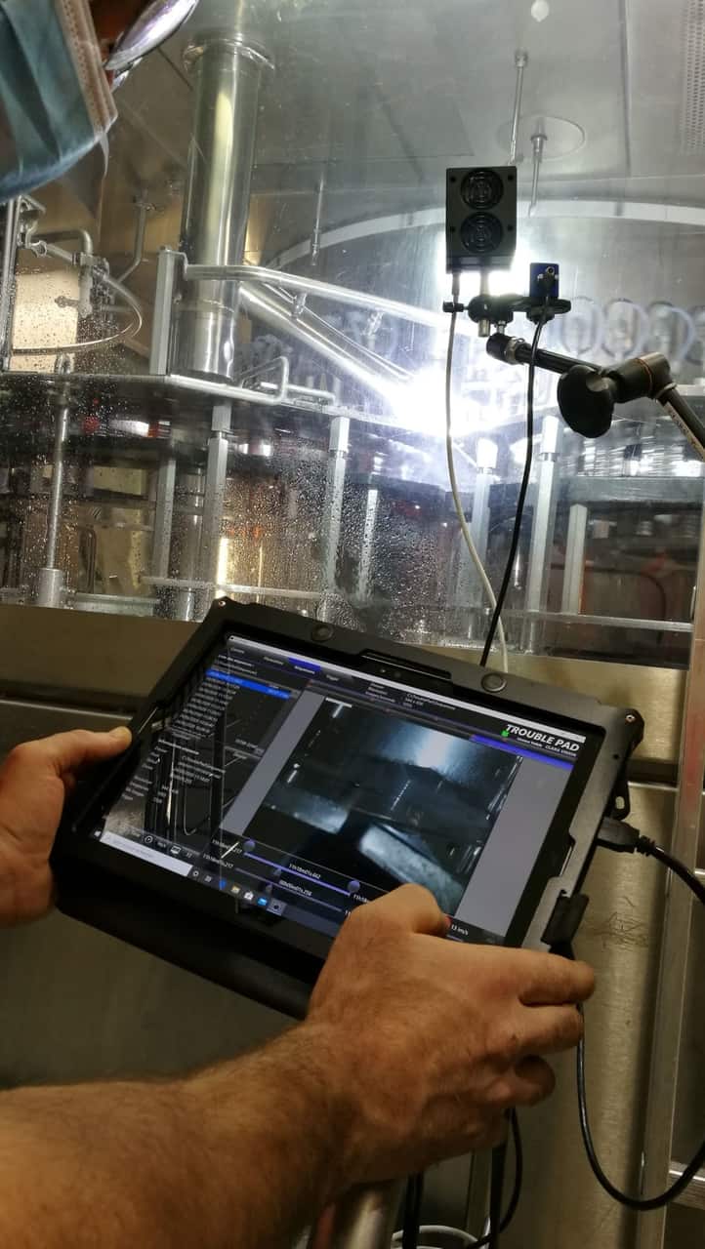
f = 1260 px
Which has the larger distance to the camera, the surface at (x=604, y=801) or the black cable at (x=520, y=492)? Looks like the black cable at (x=520, y=492).
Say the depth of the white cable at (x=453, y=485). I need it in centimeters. That's 94.7 cm.
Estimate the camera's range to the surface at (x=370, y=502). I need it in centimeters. Roughly 107.5 cm.
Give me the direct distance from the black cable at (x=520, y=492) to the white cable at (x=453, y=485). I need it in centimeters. Looks like 5.7 cm.
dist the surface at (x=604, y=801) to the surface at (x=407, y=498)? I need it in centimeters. Around 40.1 cm, point to point.
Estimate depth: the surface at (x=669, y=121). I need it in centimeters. 107.0 cm or so.
